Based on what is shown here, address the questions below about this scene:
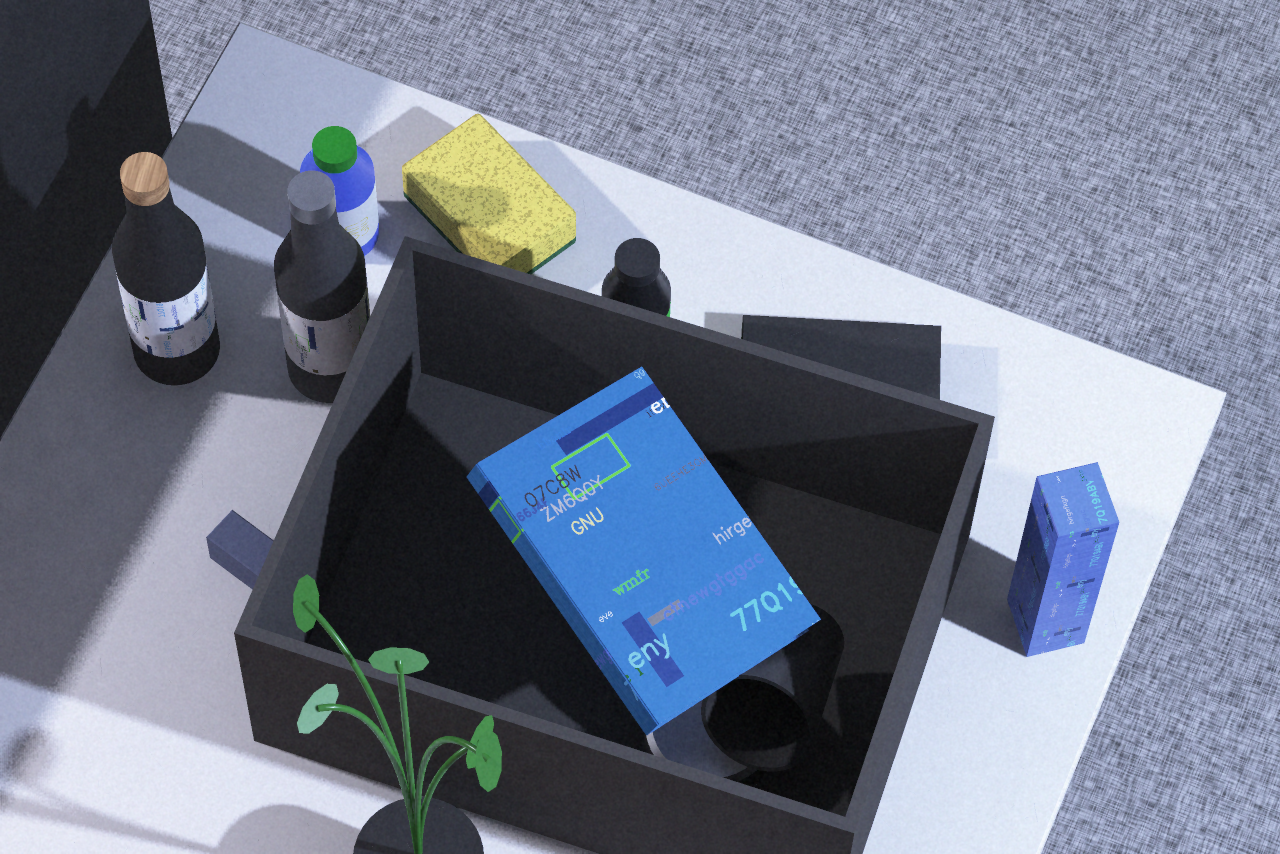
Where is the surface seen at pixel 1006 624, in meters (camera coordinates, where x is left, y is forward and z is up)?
(-0.244, 2.545, -0.132)

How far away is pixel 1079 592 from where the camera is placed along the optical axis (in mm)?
2460

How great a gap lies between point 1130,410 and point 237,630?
2.166 ft

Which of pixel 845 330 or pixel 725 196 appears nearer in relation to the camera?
pixel 845 330

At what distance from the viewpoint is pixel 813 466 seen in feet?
8.36

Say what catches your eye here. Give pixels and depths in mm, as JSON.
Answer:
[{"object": "box", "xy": [1062, 558], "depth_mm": 2404}, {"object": "bottle", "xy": [319, 289], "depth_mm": 2483}]

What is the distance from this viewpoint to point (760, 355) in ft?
8.02

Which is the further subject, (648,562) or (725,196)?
(725,196)

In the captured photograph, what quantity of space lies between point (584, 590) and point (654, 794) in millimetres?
133

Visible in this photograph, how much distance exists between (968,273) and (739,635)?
1.34 meters

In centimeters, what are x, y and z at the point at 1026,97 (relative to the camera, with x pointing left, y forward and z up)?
(-38.1, 376.5, 32.5)

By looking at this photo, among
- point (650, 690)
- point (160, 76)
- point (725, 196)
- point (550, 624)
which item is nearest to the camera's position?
point (650, 690)

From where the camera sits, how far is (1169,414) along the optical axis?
2.62 metres

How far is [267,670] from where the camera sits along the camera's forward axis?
2.38 m

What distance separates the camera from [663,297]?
2533 millimetres

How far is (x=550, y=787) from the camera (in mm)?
2393

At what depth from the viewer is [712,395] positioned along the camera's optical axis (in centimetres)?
251.0

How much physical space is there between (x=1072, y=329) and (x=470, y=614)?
1.24 metres
